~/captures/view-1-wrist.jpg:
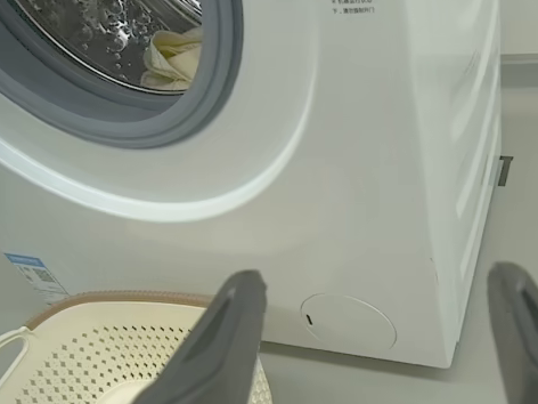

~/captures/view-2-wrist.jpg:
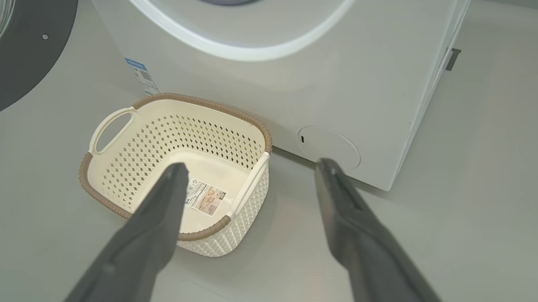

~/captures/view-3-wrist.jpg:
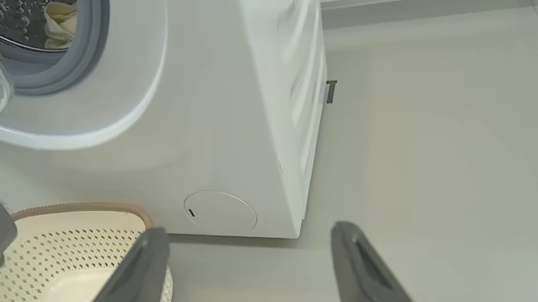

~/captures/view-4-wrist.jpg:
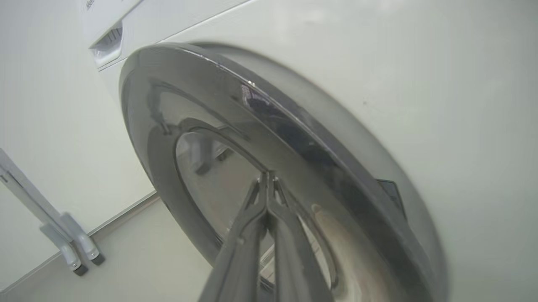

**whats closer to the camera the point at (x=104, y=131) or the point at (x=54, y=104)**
point at (x=54, y=104)

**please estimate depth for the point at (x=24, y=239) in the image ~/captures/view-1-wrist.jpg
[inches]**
28.8

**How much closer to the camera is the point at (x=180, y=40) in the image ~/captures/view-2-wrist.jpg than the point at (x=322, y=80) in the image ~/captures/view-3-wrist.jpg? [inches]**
10.8

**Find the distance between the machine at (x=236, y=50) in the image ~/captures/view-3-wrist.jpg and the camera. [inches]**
15.1

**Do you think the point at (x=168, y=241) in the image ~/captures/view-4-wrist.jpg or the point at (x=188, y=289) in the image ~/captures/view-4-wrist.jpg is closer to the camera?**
point at (x=188, y=289) in the image ~/captures/view-4-wrist.jpg

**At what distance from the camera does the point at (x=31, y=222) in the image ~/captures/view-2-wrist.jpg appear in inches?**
23.6

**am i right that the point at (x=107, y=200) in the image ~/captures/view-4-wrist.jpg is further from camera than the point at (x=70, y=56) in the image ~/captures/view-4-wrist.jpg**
yes

